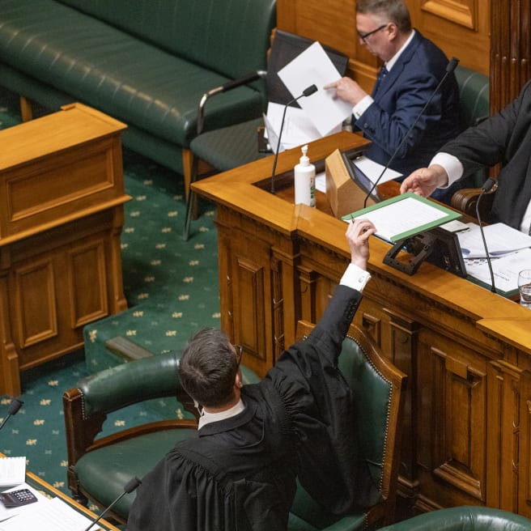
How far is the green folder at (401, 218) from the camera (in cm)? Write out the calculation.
Edge pixels: (342, 219), (460, 214)
True span parallel to the image plane ≈ 34.1 cm
Span in pixels = √((460 - 342)² + (219 - 214)²) = 118 px
Focal length ≈ 2680 px
Depth = focal length · true span / span in pixels = 2680 · 34.1 / 118 = 774.5 cm
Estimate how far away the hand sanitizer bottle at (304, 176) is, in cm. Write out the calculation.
Edge pixels: (304, 145), (304, 205)
True span parallel to the image plane ≈ 19.7 cm
Span in pixels = 205 - 145 = 60 px
Depth = focal length · true span / span in pixels = 2680 · 19.7 / 60 = 879.9 cm
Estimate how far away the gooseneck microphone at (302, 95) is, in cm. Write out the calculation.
Edge pixels: (315, 84), (270, 191)
True span parallel to the image plane ≈ 40.2 cm
Span in pixels = √((315 - 270)² + (191 - 84)²) = 116 px
Depth = focal length · true span / span in pixels = 2680 · 40.2 / 116 = 928.8 cm
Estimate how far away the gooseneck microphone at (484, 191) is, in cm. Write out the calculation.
Edge pixels: (490, 178), (491, 290)
True span parallel to the image plane ≈ 32.1 cm
Span in pixels = √((491 - 490)² + (290 - 178)²) = 112 px
Depth = focal length · true span / span in pixels = 2680 · 32.1 / 112 = 768.1 cm
